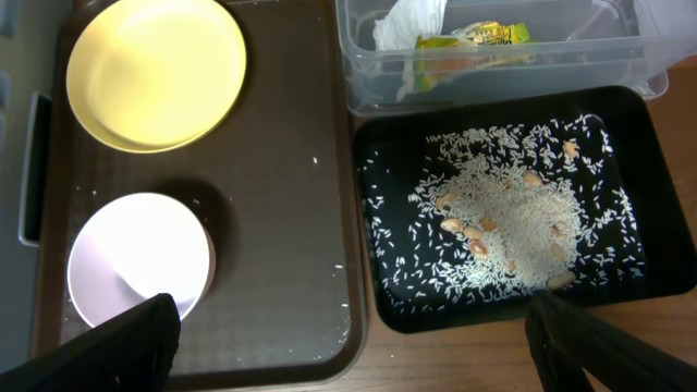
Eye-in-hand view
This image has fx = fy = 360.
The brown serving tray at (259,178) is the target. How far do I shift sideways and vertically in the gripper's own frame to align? Move 0.086 m to the left and 0.060 m down.
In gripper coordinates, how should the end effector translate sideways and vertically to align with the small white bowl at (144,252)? The alignment correction needed for the small white bowl at (144,252) in the tool frame is 0.194 m to the left and 0.119 m down.
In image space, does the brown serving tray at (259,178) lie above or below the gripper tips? In the shot, the brown serving tray at (259,178) is above the gripper tips.
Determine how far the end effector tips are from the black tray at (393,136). Around 0.276 m to the black tray at (393,136).
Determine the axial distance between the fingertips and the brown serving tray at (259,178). Approximately 0.253 m.
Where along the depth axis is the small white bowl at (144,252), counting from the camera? It's 0.337 m away.
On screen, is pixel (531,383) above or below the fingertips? Pixel (531,383) appears below the fingertips in the shot.
